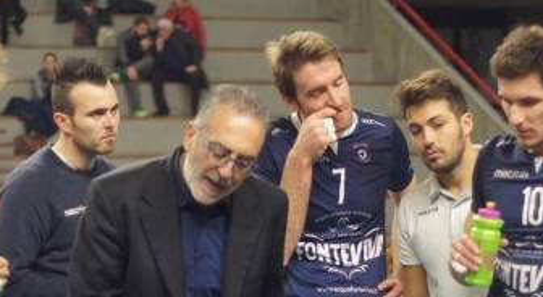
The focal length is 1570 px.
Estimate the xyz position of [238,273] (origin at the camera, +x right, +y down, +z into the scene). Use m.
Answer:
(-0.10, 0.38, 4.77)

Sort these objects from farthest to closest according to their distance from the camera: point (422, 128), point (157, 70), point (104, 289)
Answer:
point (157, 70) > point (422, 128) > point (104, 289)

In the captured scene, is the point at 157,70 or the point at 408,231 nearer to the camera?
the point at 408,231

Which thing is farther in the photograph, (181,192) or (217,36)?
(217,36)

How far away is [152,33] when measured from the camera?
2184 cm

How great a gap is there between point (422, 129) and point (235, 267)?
53.0 inches

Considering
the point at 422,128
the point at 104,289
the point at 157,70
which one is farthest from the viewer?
the point at 157,70

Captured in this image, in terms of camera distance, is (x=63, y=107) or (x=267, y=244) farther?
(x=63, y=107)

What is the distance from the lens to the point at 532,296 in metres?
5.28

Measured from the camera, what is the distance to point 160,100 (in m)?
21.6

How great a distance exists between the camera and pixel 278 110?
21.5 meters

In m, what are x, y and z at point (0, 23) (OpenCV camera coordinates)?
(-3.73, -1.73, 21.66)

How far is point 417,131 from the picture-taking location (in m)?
5.90

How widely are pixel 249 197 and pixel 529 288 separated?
1074mm

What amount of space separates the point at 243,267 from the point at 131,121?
53.3 ft

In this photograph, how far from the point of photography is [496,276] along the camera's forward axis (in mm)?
5405

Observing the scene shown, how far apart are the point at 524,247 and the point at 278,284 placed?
903mm

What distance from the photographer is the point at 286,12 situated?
24464 mm

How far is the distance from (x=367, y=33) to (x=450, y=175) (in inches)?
707

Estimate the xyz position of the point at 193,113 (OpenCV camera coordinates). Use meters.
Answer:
(-1.10, -0.49, 22.01)

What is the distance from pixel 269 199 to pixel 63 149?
53.2 inches

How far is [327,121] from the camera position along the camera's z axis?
580 cm

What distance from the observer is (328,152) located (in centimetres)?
609
